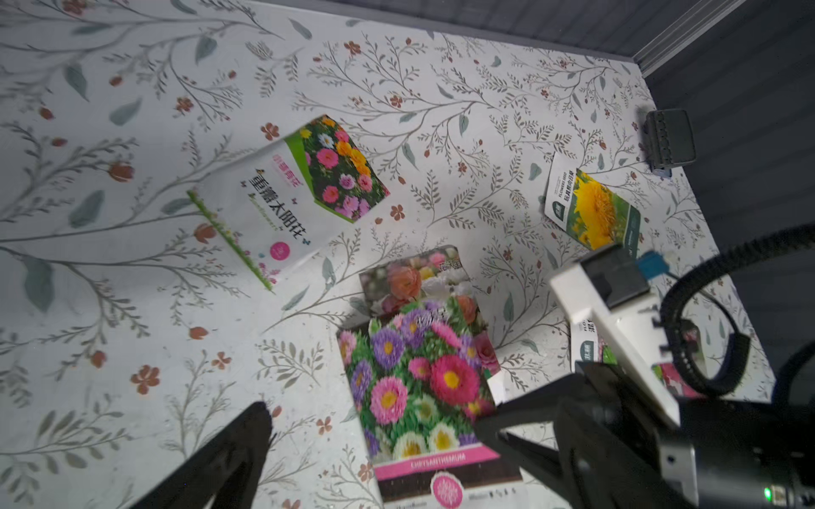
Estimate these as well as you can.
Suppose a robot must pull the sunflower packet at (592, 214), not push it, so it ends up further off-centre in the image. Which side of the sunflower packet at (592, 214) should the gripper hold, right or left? right
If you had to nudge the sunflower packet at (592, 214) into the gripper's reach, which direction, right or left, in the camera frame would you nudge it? left
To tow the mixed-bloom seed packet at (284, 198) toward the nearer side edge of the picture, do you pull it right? no
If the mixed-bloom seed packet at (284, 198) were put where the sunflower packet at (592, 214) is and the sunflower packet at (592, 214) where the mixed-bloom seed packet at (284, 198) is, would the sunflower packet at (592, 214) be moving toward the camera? yes
